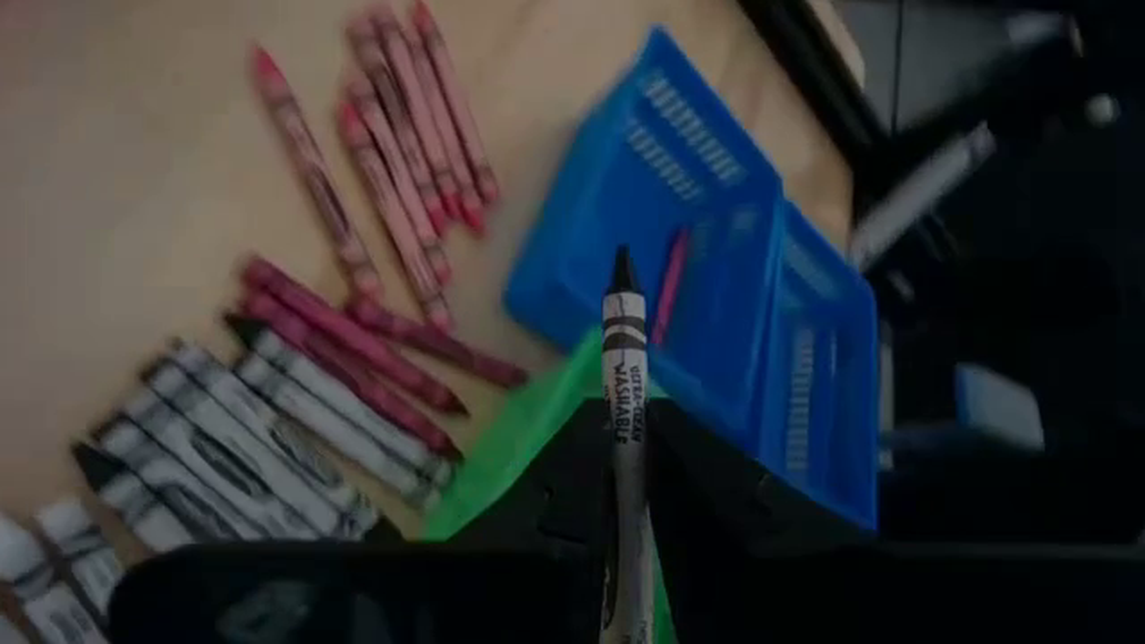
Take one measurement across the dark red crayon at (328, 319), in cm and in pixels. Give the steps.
True size ≈ 9.0 cm
Edges: (248, 266), (468, 413)
Size in pixels = √((468 - 248)² + (413 - 266)²) = 265 px
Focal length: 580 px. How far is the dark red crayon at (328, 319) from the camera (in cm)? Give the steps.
Depth = focal length · true size / size in pixels = 580 · 9.0 / 265 = 19.7 cm
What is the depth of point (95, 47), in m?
0.17
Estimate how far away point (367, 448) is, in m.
0.19
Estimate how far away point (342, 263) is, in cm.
20.3
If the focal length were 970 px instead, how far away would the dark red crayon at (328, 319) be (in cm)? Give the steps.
Depth = focal length · true size / size in pixels = 970 · 9.0 / 265 = 32.9 cm
